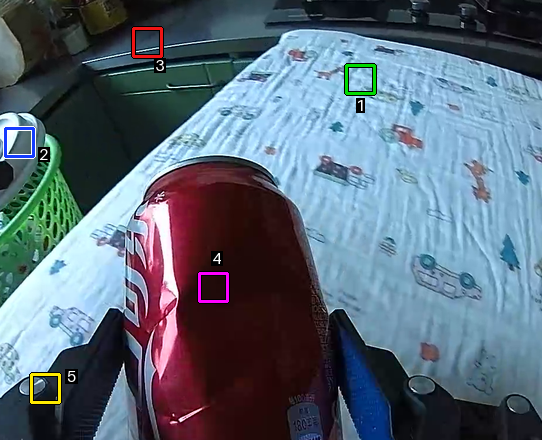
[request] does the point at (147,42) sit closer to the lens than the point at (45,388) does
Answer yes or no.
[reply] No
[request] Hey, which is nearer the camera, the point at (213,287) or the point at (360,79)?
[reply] The point at (213,287)
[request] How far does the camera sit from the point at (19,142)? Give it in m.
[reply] Approx. 0.200m
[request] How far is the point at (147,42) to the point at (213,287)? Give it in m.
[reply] Approx. 0.792m
